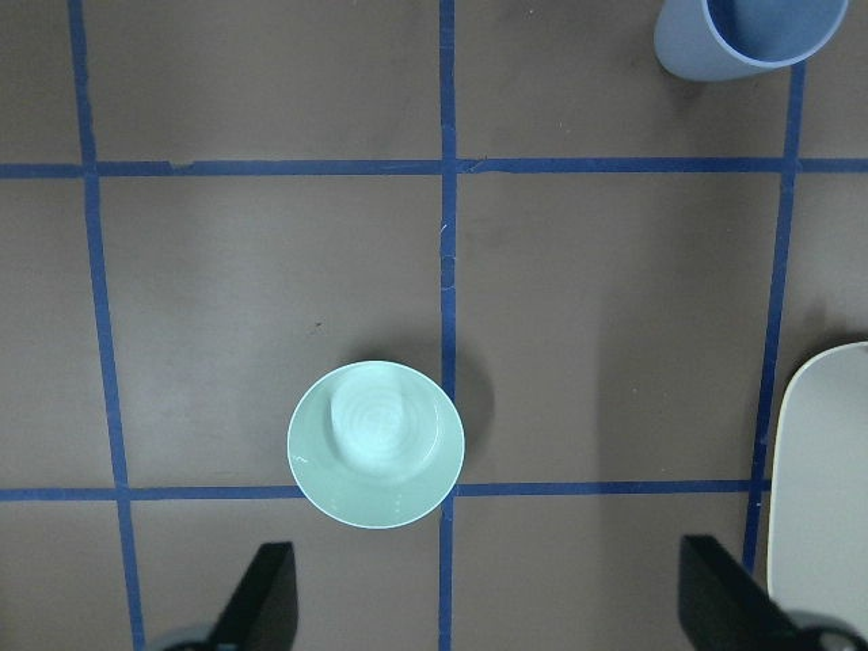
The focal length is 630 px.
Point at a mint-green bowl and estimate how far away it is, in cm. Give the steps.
Pixel: (375, 440)
Edges: (315, 384), (436, 505)
Span in pixels = sqrt((436 - 315)**2 + (505 - 384)**2) = 171 px
Real span ~ 11.8 cm
Depth = focal length * real span / span in pixels = 630 * 11.8 / 171 = 43.5 cm
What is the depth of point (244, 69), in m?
0.420
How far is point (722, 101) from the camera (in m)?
0.429
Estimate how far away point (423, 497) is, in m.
0.448
